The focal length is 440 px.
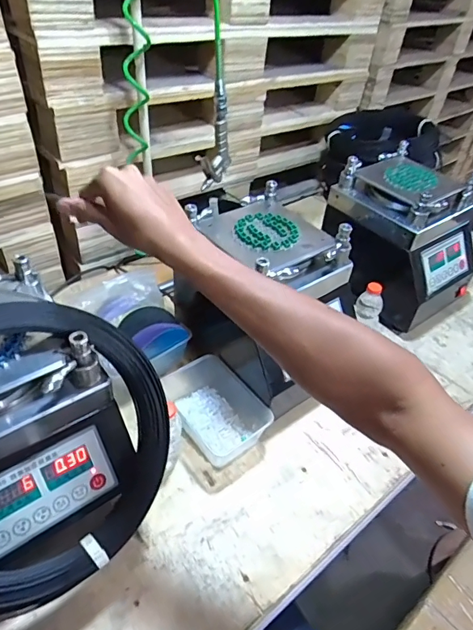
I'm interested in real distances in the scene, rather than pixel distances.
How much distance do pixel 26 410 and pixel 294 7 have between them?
4.223ft

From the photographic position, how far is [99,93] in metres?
0.907

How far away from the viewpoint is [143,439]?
555 millimetres

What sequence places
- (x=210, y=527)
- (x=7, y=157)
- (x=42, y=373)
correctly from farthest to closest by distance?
(x=7, y=157) > (x=210, y=527) > (x=42, y=373)

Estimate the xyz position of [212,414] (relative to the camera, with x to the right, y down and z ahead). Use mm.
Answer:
(-41, 172, 758)

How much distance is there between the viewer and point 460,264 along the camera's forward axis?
3.088 ft

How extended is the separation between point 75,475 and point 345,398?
33.9 centimetres

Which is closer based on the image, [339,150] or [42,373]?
[42,373]

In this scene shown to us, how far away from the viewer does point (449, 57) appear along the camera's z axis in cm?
156.8

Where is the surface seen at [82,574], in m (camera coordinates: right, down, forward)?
(-0.169, 0.286, 0.484)

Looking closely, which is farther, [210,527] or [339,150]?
[339,150]

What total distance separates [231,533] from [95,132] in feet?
2.741

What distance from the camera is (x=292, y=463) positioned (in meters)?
0.718

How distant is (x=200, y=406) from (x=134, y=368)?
258 mm

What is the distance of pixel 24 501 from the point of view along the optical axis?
48.9 cm

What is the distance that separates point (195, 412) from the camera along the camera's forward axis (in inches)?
29.75

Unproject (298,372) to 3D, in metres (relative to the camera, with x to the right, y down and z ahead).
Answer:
(0.055, 0.051, 0.391)

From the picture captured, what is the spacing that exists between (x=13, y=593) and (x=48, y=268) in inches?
30.22

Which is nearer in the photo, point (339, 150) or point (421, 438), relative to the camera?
point (421, 438)

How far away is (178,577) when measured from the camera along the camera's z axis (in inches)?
22.86

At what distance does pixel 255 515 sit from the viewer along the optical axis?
0.645m

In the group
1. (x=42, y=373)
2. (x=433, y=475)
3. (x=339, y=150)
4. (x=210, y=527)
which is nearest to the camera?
(x=433, y=475)

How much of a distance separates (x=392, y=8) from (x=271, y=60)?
0.384m
